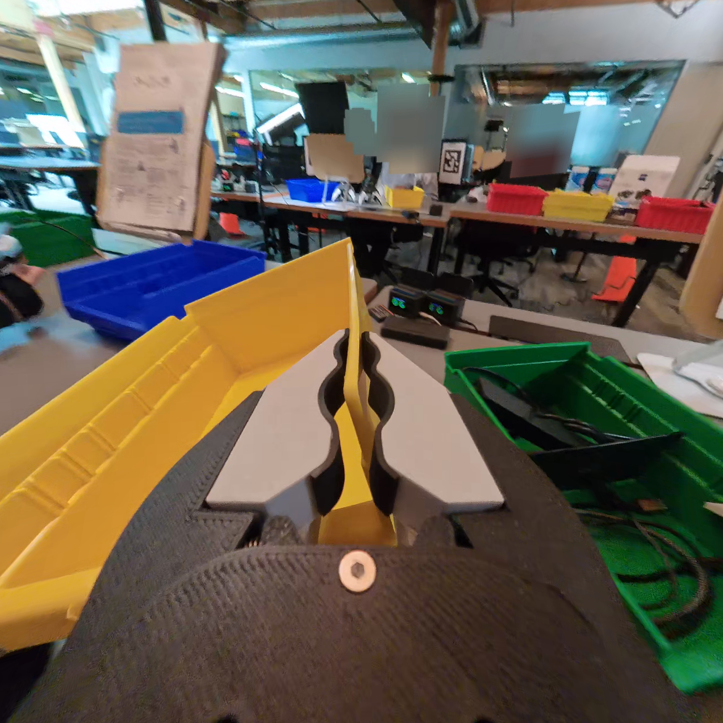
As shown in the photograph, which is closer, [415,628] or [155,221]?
[415,628]

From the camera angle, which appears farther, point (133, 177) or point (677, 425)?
point (133, 177)

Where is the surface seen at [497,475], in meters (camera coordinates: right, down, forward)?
(0.031, 0.026, 0.070)

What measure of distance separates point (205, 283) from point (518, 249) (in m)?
2.247

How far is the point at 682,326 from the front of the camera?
2355 mm

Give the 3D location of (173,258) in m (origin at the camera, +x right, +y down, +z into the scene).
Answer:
(-0.417, -0.230, 0.686)

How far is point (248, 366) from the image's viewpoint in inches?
15.20

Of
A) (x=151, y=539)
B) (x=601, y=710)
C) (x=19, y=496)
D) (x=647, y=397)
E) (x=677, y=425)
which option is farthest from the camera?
(x=647, y=397)

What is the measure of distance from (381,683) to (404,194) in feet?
7.196

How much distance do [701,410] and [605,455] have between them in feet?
1.044

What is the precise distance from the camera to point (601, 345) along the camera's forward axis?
61.6cm

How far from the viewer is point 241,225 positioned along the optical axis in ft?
14.115

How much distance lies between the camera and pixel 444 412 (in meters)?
0.087

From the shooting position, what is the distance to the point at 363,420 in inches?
4.57

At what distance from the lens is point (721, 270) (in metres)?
0.384

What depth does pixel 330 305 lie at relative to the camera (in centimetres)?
35.6

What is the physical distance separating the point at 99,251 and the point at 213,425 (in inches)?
37.50

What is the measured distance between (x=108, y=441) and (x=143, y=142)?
87.2cm

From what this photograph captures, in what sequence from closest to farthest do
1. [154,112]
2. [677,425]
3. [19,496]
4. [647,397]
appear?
[19,496] → [677,425] → [647,397] → [154,112]

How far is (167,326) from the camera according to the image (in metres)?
0.308

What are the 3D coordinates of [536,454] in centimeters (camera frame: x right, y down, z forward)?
(15.6, 8.2, 27.3)

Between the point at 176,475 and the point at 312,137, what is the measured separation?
2.102m

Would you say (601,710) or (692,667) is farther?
(692,667)
